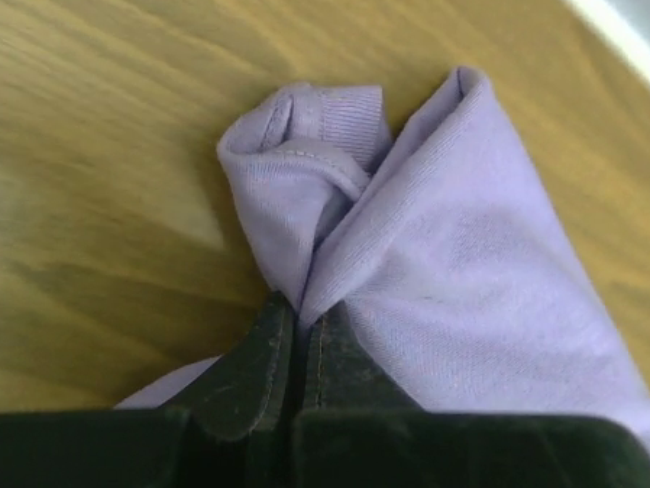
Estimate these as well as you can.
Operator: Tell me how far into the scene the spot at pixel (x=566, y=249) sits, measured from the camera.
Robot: Around 18.9 cm.
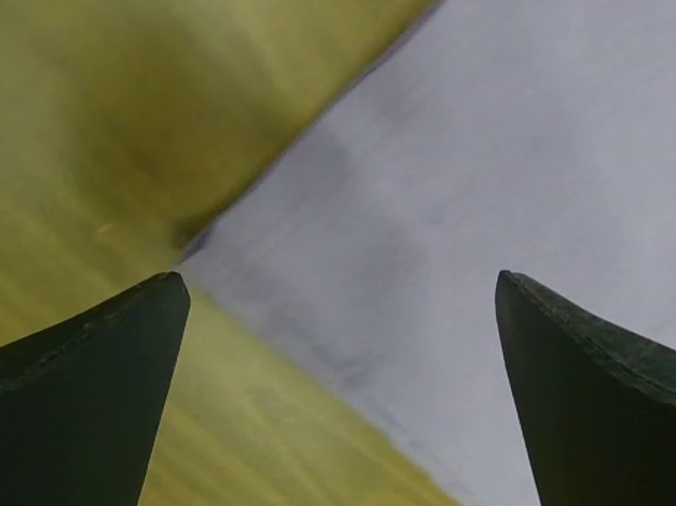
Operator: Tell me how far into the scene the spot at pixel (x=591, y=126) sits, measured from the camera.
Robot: Around 21.5 cm.
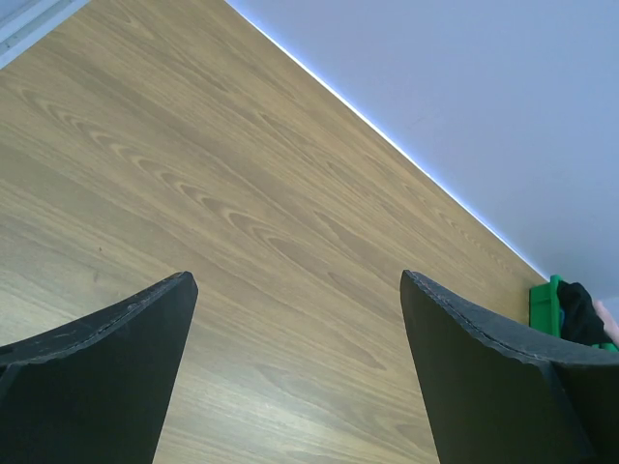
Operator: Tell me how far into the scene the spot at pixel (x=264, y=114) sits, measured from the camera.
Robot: Around 53.1 cm.
